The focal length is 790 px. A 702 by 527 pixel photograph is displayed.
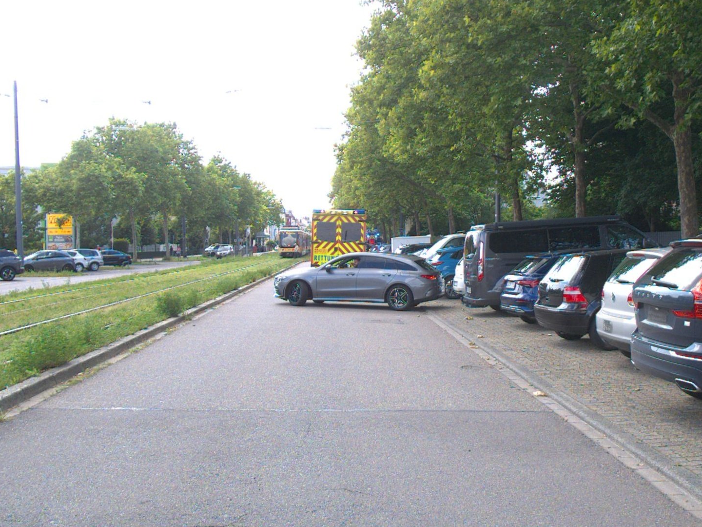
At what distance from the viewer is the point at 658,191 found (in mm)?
29787

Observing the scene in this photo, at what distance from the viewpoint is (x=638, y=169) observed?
2854cm

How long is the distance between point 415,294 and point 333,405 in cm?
1263

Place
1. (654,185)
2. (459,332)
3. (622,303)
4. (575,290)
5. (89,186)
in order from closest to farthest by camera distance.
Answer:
(622,303)
(575,290)
(459,332)
(654,185)
(89,186)

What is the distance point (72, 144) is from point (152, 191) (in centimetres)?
1533

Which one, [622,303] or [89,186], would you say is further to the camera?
[89,186]

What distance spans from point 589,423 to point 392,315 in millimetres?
11741

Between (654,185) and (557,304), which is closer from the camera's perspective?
(557,304)

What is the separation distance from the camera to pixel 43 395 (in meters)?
8.35

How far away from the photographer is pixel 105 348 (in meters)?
11.2

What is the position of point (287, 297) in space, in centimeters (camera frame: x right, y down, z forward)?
(-168, 88, 2124)

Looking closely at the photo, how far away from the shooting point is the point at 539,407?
7.79m

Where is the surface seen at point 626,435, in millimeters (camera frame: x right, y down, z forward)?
(2302, 1367, 6473)

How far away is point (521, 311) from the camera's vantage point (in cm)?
1488

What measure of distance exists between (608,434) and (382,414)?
2.04 m

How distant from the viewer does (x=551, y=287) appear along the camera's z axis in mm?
12213

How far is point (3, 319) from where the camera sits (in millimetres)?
16638

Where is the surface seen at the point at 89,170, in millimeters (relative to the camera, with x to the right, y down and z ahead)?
(-18687, -6385, 57605)

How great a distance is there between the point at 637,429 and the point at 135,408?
4.65m

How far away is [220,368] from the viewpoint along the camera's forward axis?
1010cm

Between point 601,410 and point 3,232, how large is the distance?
2459 inches

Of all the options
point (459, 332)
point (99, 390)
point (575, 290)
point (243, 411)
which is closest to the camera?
point (243, 411)

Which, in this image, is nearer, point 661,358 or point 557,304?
point 661,358
